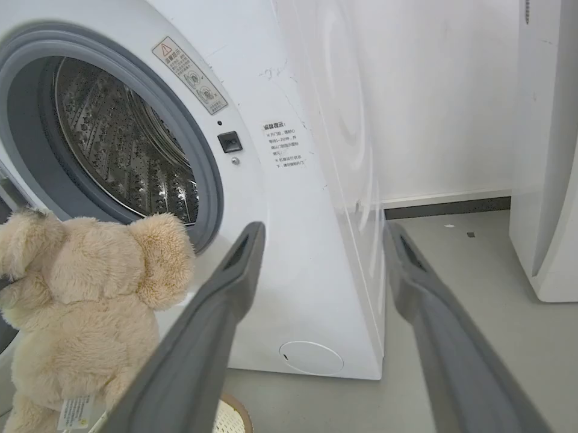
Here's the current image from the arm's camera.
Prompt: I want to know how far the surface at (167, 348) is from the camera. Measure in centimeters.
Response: 6.7 cm

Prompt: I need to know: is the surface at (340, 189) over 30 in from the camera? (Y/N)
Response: N

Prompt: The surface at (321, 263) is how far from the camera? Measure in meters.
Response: 0.370 m

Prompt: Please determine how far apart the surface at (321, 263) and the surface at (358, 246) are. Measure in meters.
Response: 0.083 m

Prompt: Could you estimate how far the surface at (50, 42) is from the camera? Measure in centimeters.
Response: 32.6 cm

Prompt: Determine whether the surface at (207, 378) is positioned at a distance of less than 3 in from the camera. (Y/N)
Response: Y

